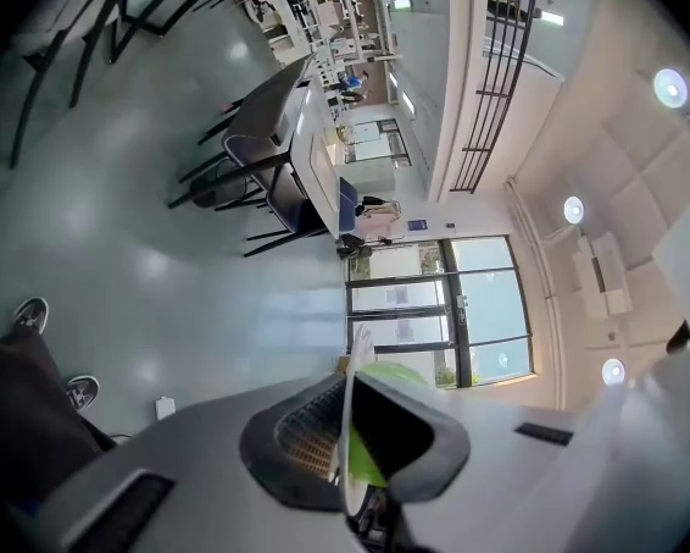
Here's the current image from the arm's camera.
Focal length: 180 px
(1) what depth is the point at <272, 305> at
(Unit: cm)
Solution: 163.7
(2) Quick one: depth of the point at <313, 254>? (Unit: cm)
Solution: 276.0
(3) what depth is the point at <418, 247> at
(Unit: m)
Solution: 4.457
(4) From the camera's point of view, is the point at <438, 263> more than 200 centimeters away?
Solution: yes
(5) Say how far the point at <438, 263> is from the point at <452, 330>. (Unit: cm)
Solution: 165.3
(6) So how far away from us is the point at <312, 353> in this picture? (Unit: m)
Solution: 2.336
